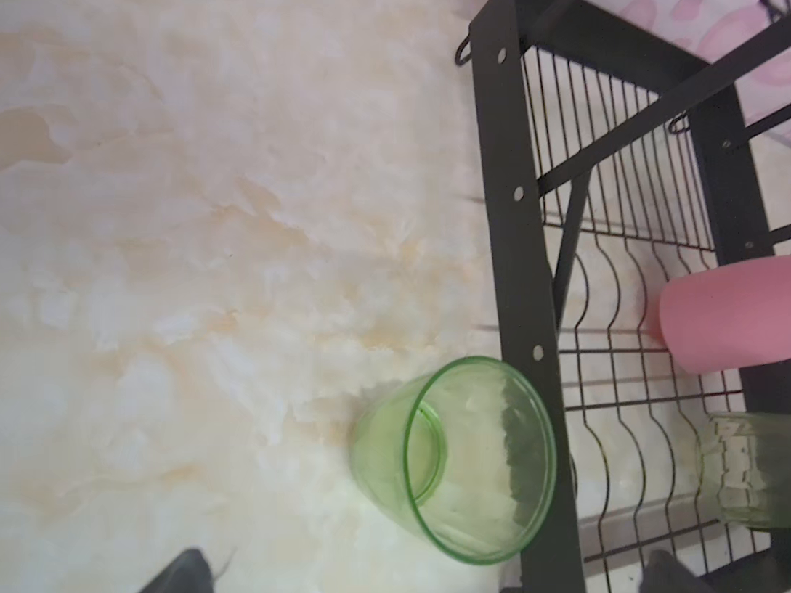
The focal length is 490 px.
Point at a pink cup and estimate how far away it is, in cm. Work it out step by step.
Location: (756, 311)
Edge pixels: (745, 261), (765, 362)
Apparent size = sqrt((765 - 745)^2 + (362 - 261)^2) = 103 px
True size: about 7.1 cm
Depth = focal length * true size / apparent size = 490 * 7.1 / 103 = 33.8 cm
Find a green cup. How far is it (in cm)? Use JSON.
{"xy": [456, 461], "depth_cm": 29.5}
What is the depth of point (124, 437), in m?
0.230
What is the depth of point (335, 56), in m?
0.334
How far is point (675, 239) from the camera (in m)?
0.454
